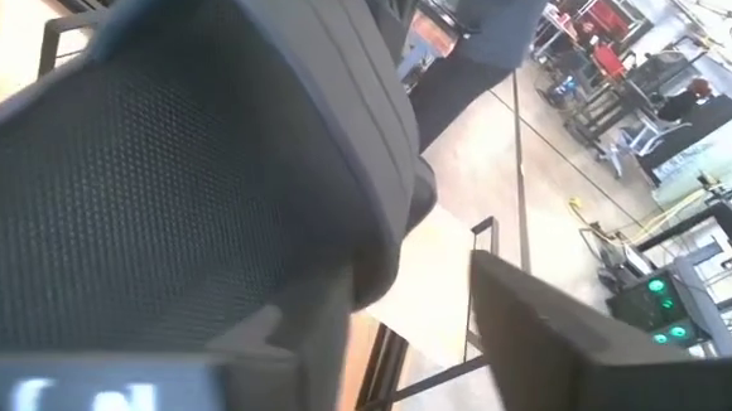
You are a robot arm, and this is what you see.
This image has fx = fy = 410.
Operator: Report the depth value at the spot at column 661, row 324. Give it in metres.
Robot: About 2.59 m.
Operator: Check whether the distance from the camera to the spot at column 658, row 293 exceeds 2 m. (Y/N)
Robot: Y
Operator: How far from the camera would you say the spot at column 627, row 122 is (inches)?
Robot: The spot at column 627, row 122 sits about 177 in away.
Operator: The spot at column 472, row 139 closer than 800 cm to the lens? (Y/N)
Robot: Y
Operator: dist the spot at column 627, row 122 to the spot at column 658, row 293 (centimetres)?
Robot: They're about 246 cm apart.
